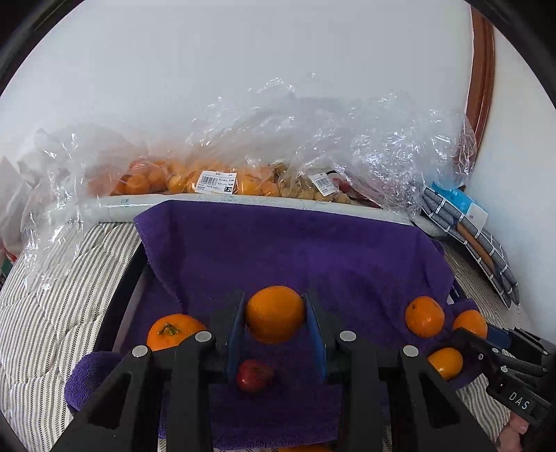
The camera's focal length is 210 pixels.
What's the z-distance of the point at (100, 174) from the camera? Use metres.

roughly 0.201 m

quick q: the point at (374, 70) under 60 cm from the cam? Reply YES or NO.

YES

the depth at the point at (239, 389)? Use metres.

roughly 0.112 m

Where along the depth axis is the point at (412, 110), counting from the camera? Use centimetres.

roughly 22.9 cm

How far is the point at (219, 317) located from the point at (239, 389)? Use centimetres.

roughly 6.5 cm

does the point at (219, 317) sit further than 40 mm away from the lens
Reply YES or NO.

YES

